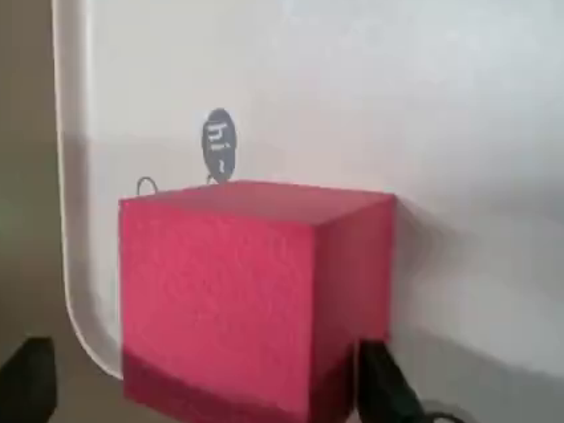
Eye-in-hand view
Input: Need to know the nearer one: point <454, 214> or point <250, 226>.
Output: point <250, 226>
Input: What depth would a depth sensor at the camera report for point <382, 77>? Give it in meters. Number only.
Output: 0.164
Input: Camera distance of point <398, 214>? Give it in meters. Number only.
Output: 0.169
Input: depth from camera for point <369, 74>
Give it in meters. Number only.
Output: 0.166
